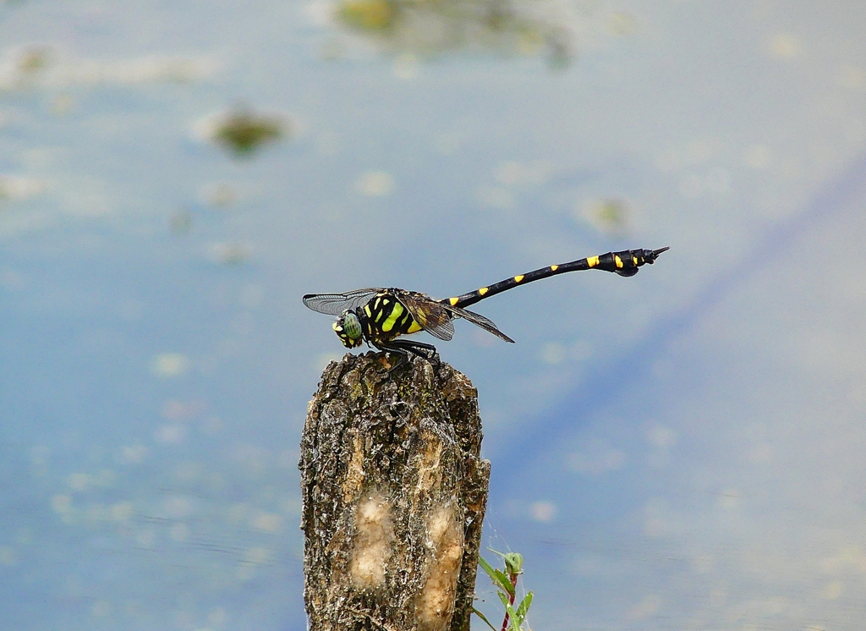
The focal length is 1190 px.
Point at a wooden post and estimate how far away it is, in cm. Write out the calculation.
Pixel: (392, 497)
Edges: (382, 355), (387, 630)
Size in the image = √((387 − 382)² + (630 − 355)²) = 275 px
Real size ≈ 5.4 cm
Distance from the camera = focal length × real size ÷ size in the image = 1190 × 5.4 ÷ 275 = 23.4 cm
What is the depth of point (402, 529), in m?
0.233
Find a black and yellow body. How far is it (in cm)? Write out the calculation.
Pixel: (438, 315)
Edges: (334, 328), (666, 248)
Size in the image = √((666 − 334)² + (328 − 248)²) = 342 px
Real size ≈ 7.1 cm
Distance from the camera = focal length × real size ÷ size in the image = 1190 × 7.1 ÷ 342 = 24.7 cm
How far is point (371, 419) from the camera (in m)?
0.233
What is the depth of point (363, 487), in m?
0.233
